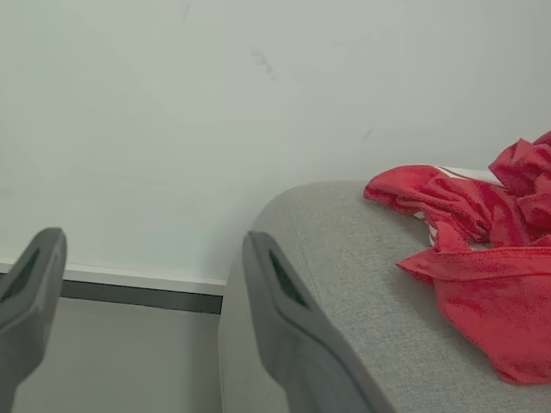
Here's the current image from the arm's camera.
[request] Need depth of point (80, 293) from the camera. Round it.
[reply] Approximately 0.71m.
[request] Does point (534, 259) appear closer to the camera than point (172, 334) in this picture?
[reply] Yes.
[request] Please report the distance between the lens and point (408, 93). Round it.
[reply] Approximately 0.64m.
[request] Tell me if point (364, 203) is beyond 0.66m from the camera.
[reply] No.
